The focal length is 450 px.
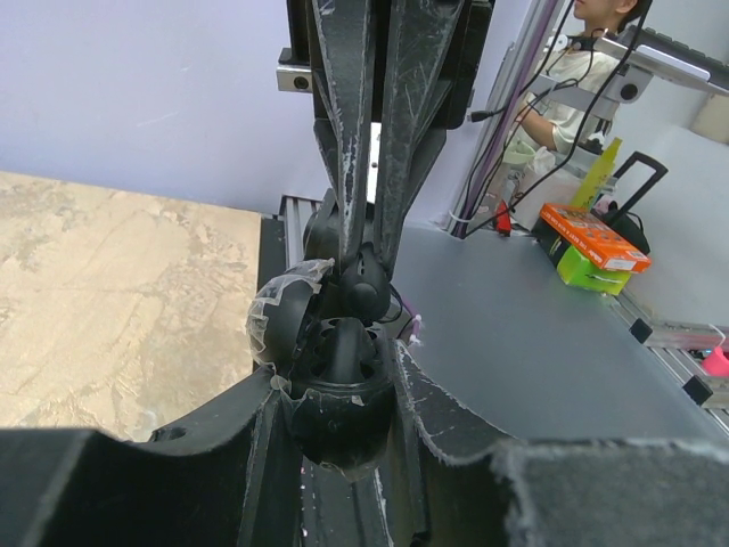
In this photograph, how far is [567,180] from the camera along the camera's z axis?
2.684 ft

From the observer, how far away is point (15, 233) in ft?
1.595

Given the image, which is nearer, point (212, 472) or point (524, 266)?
point (212, 472)

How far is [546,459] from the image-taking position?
0.033 meters

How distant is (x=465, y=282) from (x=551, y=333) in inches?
5.44

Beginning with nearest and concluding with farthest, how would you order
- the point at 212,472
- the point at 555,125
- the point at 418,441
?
the point at 212,472 < the point at 418,441 < the point at 555,125

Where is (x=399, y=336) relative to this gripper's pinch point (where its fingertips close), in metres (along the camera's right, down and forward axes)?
(0.039, 0.043, 0.355)

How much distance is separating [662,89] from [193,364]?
7.869ft

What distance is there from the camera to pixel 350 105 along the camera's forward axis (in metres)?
0.124

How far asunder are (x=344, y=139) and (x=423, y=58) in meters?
0.031

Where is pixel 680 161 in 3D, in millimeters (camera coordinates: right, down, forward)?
(1438, -539, 2044)

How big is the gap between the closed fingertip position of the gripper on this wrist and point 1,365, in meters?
0.358

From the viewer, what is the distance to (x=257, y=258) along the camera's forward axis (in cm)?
57.8

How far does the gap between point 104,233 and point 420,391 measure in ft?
1.810

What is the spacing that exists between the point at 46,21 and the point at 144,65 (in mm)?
109

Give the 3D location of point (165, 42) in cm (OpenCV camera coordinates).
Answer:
(-26.6, -30.2, 56.6)

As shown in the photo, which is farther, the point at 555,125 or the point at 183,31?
the point at 555,125

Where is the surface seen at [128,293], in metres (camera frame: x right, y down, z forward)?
(-0.253, 0.017, 0.458)

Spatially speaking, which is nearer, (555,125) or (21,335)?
(21,335)

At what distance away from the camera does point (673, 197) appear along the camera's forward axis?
205.8 cm

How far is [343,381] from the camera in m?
0.097

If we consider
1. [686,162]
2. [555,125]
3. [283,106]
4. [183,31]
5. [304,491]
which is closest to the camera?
[304,491]

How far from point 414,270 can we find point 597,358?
271 mm

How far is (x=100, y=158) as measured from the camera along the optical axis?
2.072 ft

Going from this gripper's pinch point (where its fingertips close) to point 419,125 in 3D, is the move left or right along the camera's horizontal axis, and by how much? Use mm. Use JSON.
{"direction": "right", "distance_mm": 22}

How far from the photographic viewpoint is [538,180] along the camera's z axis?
81.3 cm

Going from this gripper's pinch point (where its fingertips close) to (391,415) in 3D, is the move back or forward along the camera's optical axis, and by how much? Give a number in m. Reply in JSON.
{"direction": "back", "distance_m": 0.042}
